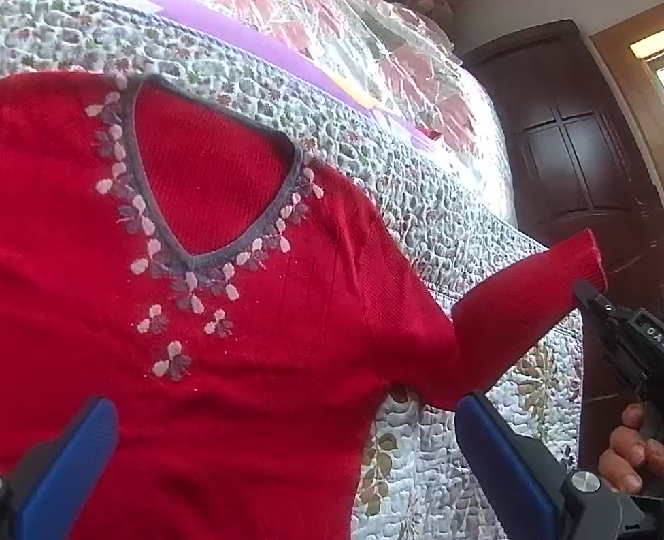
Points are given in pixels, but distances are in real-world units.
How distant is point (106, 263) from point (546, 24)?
1725mm

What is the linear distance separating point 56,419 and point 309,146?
1.078 ft

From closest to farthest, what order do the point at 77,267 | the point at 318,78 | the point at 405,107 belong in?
1. the point at 77,267
2. the point at 318,78
3. the point at 405,107

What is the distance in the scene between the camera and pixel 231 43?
1.187 ft

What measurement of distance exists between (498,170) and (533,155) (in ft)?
0.836

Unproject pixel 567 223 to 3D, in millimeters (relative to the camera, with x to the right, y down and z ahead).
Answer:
(708, -139, 1117)

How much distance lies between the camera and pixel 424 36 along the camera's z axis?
4.006 feet

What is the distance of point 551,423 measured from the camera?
0.645 m

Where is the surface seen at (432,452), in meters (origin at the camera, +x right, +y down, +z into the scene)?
(0.135, 0.234, 0.500)

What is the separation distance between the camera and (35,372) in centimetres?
22.8

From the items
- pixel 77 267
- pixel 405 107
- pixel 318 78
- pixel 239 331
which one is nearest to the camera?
pixel 77 267

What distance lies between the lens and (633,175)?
1025 millimetres

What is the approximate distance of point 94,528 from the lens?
0.740 feet

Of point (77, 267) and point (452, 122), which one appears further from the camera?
point (452, 122)

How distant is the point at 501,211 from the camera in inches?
40.92

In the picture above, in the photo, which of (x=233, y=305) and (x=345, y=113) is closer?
(x=233, y=305)

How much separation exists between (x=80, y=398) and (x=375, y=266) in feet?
1.037

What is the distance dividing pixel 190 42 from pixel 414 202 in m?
0.306

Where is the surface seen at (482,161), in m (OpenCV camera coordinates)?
(0.407, -0.285, 1.050)

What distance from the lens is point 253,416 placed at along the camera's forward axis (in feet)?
1.063

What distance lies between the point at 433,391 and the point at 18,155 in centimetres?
47.5

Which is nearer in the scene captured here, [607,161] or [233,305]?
[233,305]

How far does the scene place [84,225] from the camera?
0.267 metres
